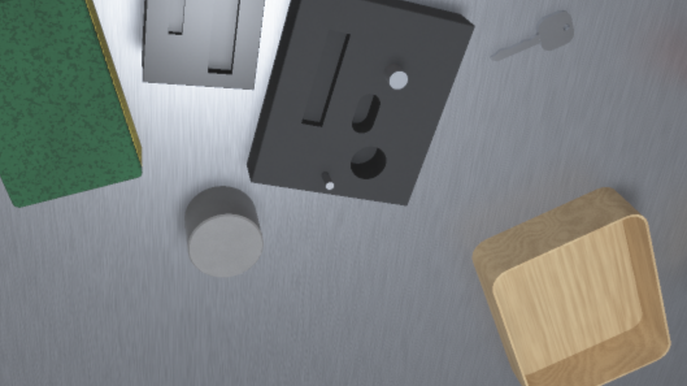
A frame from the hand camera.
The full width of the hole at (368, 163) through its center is 0.9 inches.
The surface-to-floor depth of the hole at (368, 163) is 0.8 inches.
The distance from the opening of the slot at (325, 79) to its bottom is 0.3 inches.
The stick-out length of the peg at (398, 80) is 0.5 inches.
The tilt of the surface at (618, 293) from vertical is 90 degrees.
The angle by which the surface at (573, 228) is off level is 90 degrees.
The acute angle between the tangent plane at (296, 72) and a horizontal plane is 0 degrees.
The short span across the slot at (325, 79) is 0.5 inches.
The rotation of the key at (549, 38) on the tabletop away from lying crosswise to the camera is 19 degrees.
